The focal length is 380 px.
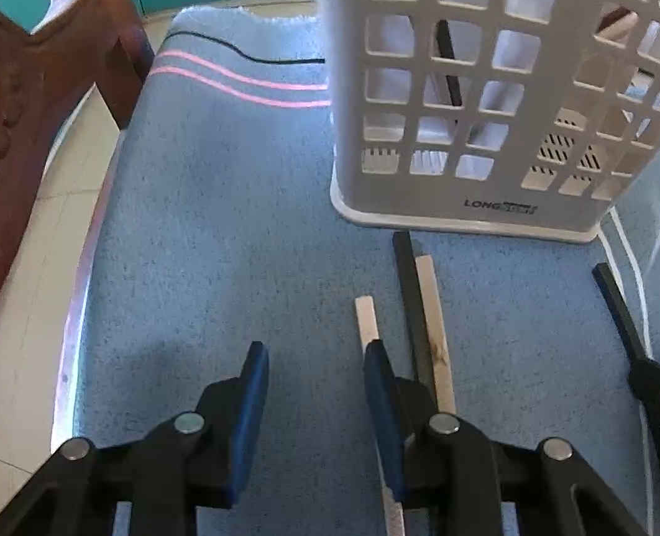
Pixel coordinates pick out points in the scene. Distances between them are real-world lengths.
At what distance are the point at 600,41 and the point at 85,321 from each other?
20.5 cm

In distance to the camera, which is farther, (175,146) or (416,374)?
(175,146)

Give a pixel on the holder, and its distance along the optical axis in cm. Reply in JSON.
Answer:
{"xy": [486, 45], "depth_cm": 8.6}

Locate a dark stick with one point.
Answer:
[446,45]

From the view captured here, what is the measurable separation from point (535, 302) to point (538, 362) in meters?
0.025

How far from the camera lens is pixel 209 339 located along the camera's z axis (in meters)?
0.135

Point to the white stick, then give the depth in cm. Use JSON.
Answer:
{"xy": [368, 318], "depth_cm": 13.9}

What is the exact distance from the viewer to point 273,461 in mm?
115

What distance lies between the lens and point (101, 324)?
0.132 m

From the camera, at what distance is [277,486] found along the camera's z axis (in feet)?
0.365

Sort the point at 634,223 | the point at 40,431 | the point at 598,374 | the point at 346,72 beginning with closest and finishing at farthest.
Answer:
the point at 346,72 → the point at 598,374 → the point at 634,223 → the point at 40,431

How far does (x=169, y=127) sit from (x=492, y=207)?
16.1 cm

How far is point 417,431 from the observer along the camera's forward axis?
8.0 cm

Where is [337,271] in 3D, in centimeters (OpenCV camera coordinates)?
(0.3, 0.1, 15.0)

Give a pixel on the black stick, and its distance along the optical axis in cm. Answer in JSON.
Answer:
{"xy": [415, 305], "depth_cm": 14.0}

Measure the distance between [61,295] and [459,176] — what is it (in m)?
0.922

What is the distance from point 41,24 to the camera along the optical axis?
125mm

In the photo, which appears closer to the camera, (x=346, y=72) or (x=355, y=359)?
(x=346, y=72)

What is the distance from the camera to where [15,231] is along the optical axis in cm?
11.8

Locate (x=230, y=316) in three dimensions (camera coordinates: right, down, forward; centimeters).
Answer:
(-3.7, 1.8, 14.0)

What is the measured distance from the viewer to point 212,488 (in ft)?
0.211
